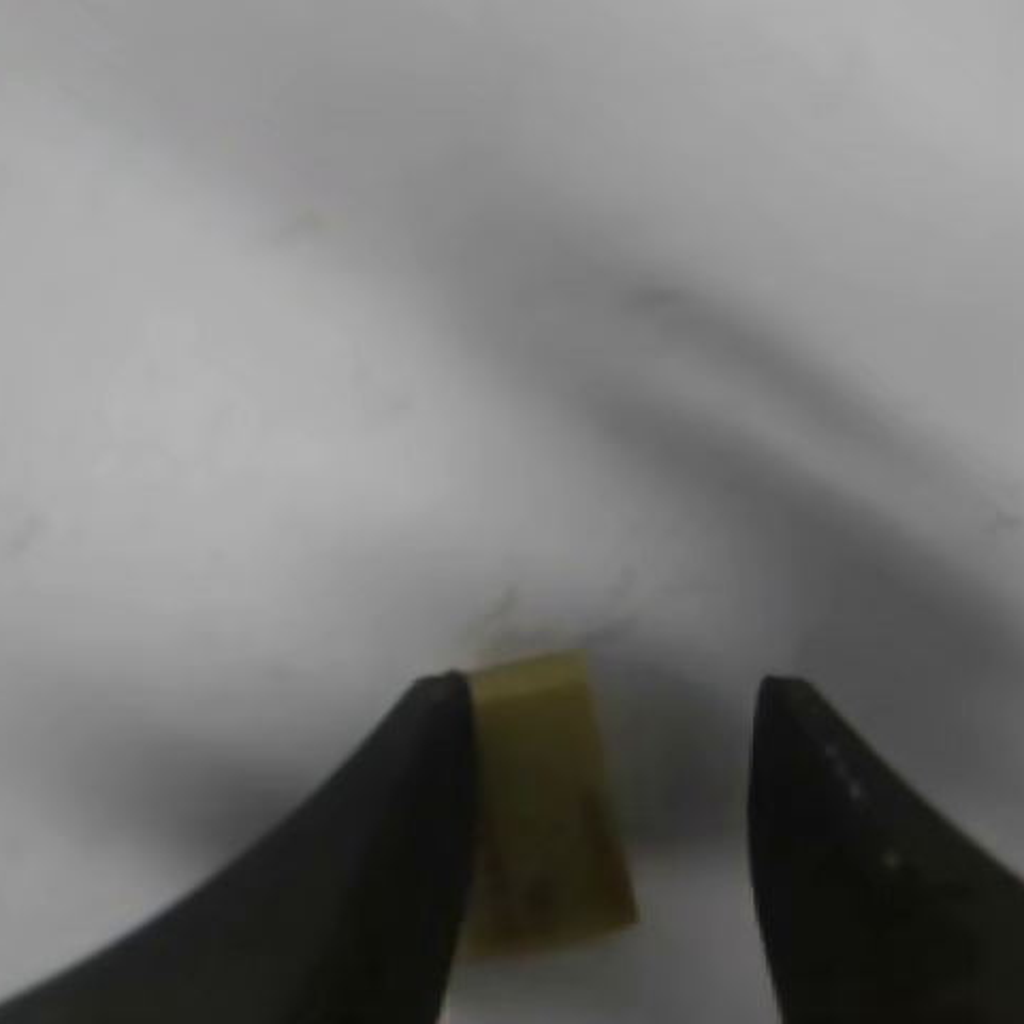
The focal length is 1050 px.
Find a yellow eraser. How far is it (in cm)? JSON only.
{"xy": [542, 798], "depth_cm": 12.4}
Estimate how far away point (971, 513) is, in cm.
13.7
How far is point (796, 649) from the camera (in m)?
0.137
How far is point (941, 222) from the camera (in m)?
0.134
